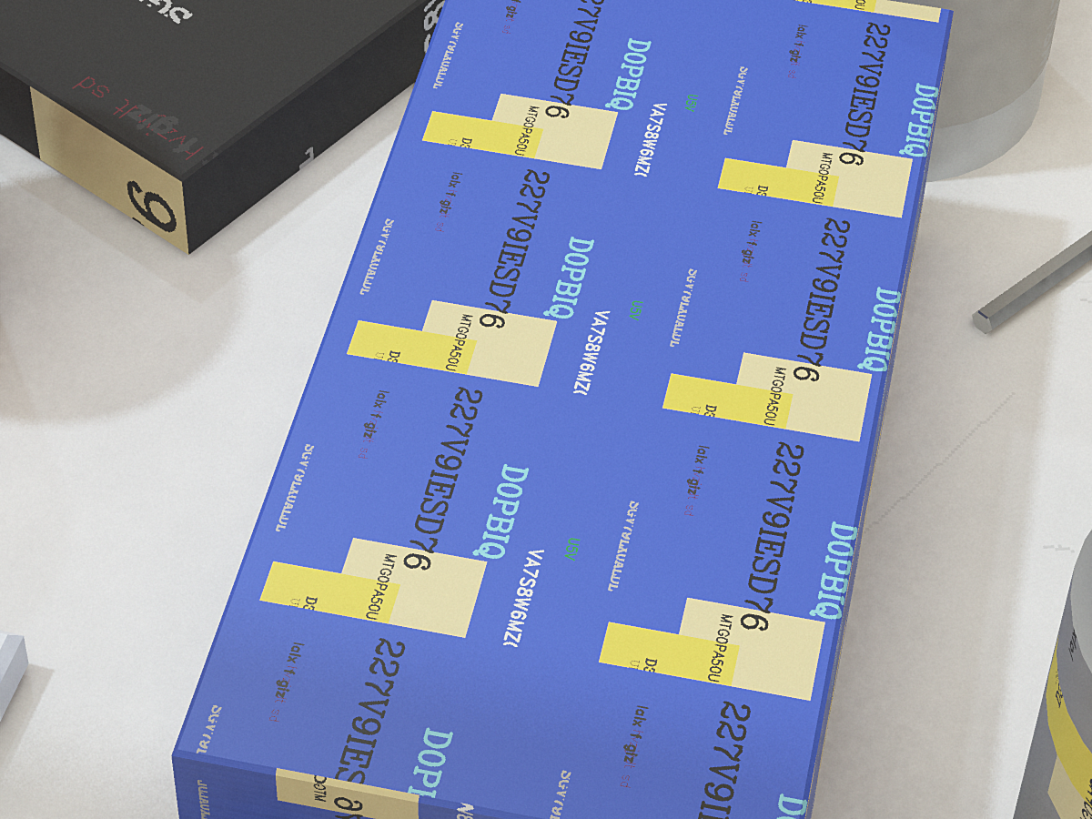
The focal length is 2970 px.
Prompt: Which has the larger distance to the camera, the spot at x=122, y=335 or the spot at x=822, y=695?
Response: Looks like the spot at x=122, y=335.

Prompt: What's the depth of the spot at x=571, y=278 in this frame? A rough figure will do.
Response: Looks like 51 cm.

Prompt: Estimate the real-world distance between the spot at x=506, y=478 and the spot at x=411, y=365. A rough figure will do.
Response: It comes to 3 cm.

Prompt: For this image, determine the depth of the spot at x=506, y=478. A rough figure will do.
Response: That's 48 cm.

Prompt: I need to know which of the spot at x=411, y=365 and the spot at x=239, y=60 is farther from the camera.
Response: That would be the spot at x=239, y=60.

Prompt: camera to the spot at x=905, y=159 distance pls
A rough figure will do.
Response: The camera is 53 cm from the spot at x=905, y=159.

